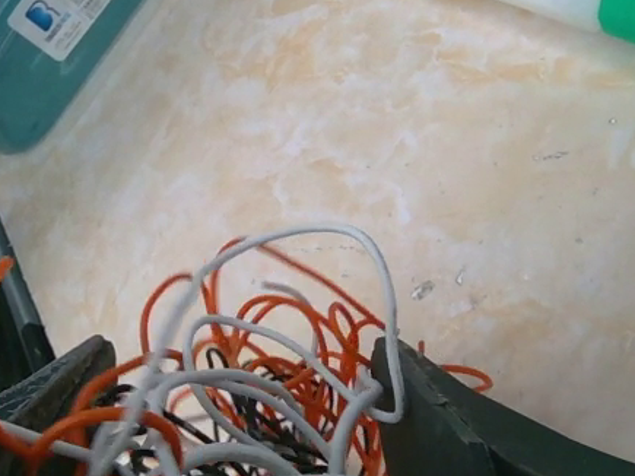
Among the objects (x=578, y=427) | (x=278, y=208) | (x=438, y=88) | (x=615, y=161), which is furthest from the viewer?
(x=278, y=208)

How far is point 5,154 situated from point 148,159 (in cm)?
17.8

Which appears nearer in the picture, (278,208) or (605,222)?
(605,222)

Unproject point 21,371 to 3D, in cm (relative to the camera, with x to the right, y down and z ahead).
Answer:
(-17.8, 8.0, 36.1)

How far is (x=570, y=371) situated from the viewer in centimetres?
19.6

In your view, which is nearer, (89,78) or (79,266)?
(79,266)

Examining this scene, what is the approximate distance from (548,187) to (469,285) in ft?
0.14

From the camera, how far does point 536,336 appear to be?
20.6 centimetres

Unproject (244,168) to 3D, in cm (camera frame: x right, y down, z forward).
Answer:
(-3.8, -3.5, 32.0)

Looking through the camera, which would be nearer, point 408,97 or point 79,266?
point 408,97

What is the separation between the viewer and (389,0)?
0.31m

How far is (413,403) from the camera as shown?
115mm

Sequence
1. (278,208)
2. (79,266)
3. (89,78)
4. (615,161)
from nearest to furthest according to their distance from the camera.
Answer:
(615,161) < (278,208) < (79,266) < (89,78)

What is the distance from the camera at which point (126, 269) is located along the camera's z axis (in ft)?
1.13

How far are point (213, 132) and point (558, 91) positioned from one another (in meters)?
0.18

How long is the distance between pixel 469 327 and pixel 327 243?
0.245 ft

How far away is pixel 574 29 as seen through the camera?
0.797 ft

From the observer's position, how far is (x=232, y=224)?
30.9 centimetres

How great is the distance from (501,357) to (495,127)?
8.8 cm

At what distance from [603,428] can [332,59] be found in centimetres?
20.6

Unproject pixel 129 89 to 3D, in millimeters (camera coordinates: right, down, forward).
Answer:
(-127, -100, 420)

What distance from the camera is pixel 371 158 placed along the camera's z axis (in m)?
0.27

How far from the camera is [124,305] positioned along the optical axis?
0.33m
